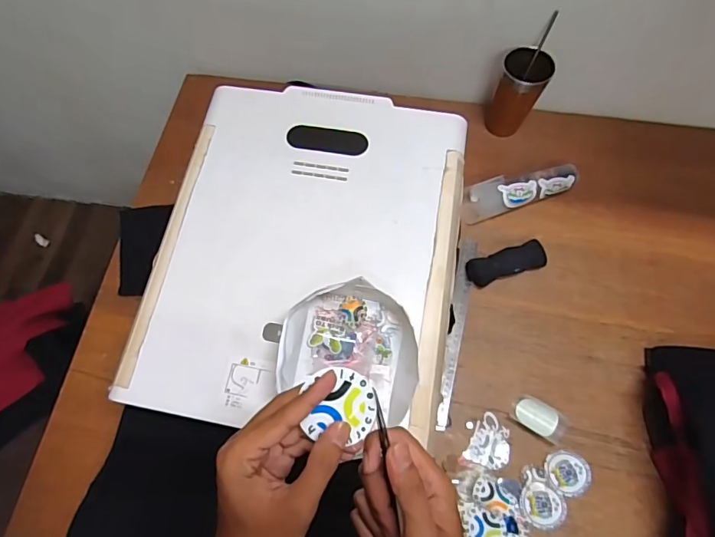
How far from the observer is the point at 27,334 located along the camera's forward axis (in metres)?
0.891

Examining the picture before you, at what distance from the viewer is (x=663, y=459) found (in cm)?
67.7

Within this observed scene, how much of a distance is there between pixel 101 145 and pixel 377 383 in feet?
5.565

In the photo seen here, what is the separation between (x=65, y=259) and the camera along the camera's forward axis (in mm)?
1653

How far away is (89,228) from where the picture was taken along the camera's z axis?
1.707 m

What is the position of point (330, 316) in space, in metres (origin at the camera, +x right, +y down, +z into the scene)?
(-0.035, 0.060, 0.571)

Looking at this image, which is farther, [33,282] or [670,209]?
[33,282]

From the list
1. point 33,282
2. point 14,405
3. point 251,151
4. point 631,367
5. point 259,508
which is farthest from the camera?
point 33,282

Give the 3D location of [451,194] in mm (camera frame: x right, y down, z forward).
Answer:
(131, -105, 660)

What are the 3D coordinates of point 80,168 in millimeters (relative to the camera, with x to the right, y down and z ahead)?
(-1105, -400, 1721)

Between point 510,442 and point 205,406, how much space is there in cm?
44.5

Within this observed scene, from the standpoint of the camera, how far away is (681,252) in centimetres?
81.2

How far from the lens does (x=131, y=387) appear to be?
1.793ft

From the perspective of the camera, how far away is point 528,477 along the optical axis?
67.6cm

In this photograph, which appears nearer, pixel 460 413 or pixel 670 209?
pixel 460 413

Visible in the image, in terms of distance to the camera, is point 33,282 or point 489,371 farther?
point 33,282

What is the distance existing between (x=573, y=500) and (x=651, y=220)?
0.491m

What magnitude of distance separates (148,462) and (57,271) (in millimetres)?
1373

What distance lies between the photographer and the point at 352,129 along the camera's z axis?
0.691 m

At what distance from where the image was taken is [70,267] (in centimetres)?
165.4

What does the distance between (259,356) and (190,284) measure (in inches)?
5.52

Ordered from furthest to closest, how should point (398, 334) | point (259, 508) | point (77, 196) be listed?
point (77, 196), point (398, 334), point (259, 508)

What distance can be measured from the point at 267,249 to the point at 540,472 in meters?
0.503
